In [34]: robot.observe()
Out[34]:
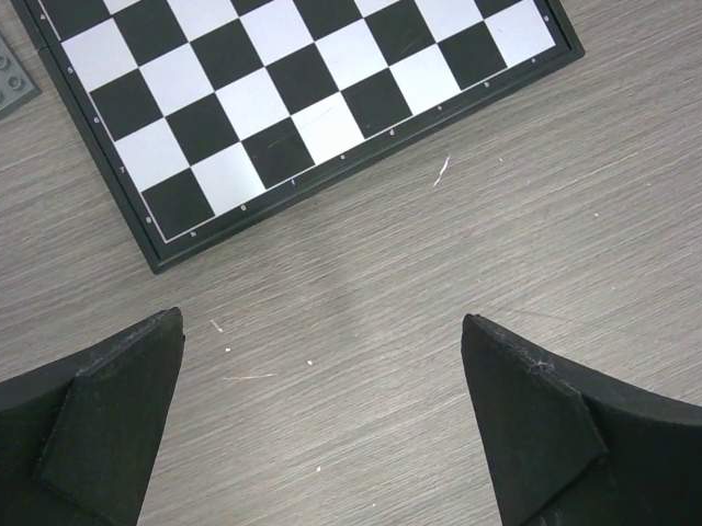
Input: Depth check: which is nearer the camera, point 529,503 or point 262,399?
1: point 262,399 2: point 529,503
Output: 2
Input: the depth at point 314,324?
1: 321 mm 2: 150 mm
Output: 1
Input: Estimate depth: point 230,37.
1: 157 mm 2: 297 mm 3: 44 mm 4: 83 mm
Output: 2
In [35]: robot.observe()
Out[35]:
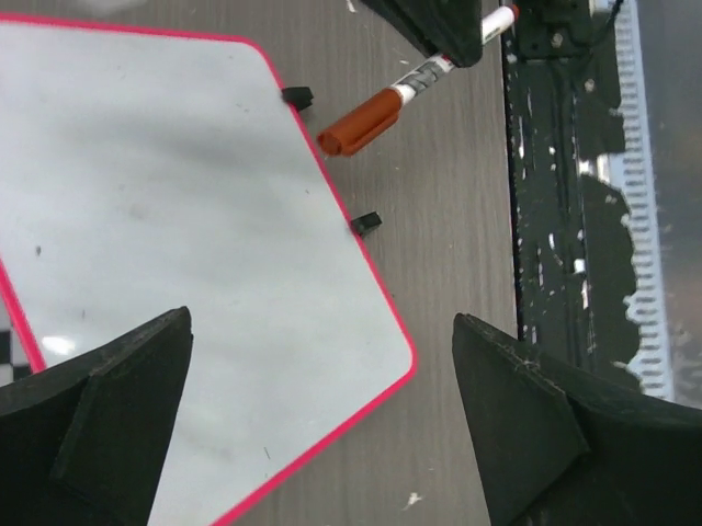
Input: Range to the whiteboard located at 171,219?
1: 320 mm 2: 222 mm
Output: 1
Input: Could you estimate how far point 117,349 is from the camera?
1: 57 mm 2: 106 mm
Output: 2
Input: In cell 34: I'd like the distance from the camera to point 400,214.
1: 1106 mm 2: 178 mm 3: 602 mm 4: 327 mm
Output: 4
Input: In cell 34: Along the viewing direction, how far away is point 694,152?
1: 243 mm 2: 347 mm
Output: 2
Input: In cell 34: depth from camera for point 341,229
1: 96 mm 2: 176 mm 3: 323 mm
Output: 3
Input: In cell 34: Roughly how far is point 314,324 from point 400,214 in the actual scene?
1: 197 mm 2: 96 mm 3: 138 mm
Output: 2
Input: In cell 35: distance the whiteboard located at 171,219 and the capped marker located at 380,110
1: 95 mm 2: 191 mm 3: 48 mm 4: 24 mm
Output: 2
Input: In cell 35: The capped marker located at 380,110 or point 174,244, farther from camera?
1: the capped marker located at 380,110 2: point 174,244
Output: 2
